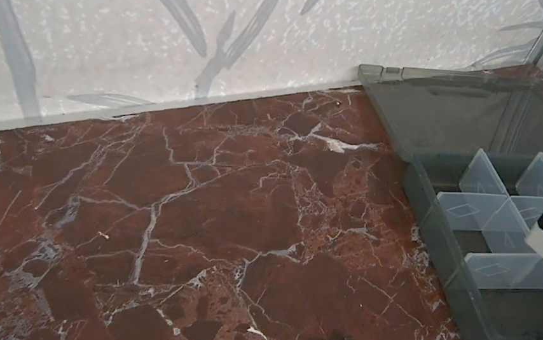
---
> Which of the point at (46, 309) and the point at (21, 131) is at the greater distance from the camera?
the point at (21, 131)
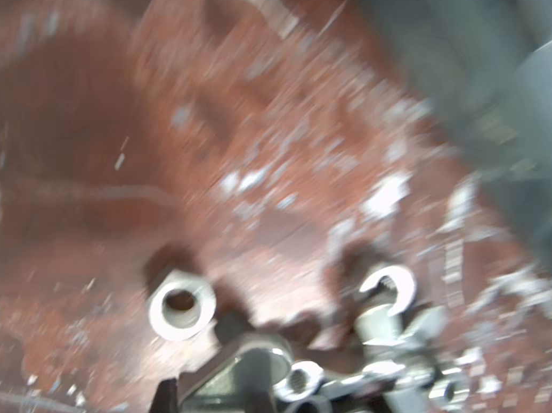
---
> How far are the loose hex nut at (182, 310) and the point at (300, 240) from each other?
5.6cm
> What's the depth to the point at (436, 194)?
17.6cm
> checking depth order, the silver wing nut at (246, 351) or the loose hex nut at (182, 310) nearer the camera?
the silver wing nut
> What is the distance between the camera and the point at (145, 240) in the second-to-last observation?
40.0cm
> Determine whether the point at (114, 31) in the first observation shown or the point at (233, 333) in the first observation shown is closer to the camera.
the point at (233, 333) in the first observation shown
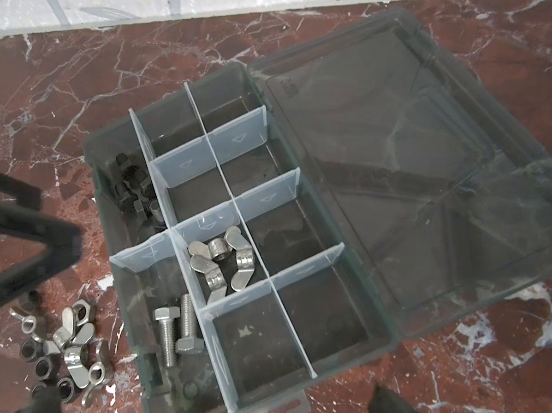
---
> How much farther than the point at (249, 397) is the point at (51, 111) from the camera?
13.8cm
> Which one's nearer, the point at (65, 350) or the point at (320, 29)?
the point at (65, 350)
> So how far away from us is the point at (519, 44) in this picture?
40.6cm
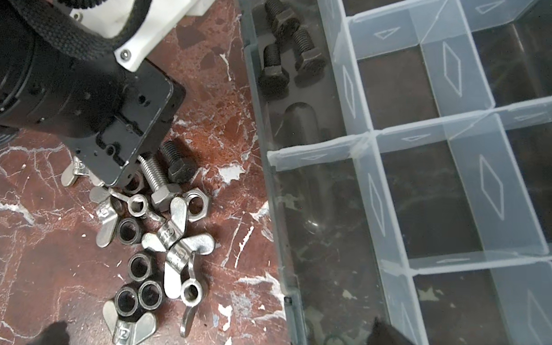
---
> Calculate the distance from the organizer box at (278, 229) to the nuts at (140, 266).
12.5cm
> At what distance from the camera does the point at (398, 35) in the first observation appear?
63.5cm
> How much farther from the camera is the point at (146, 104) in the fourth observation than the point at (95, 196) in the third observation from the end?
2.9cm
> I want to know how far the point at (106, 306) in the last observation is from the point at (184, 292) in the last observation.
7.3cm
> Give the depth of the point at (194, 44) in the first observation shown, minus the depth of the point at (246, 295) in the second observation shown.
37.1cm
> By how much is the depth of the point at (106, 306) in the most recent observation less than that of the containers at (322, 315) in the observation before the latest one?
6.2cm
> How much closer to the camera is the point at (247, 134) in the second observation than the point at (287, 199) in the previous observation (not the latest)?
18.8cm
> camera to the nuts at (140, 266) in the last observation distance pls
23.4cm
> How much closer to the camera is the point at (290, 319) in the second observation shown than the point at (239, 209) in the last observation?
8.2cm
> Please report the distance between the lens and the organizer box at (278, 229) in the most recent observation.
19.3cm
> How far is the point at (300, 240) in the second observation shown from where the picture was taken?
15.6cm
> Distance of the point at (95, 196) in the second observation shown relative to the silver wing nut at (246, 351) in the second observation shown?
7.6cm
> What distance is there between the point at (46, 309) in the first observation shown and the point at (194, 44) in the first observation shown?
31.8cm
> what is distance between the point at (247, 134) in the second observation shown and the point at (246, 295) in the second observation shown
6.3cm
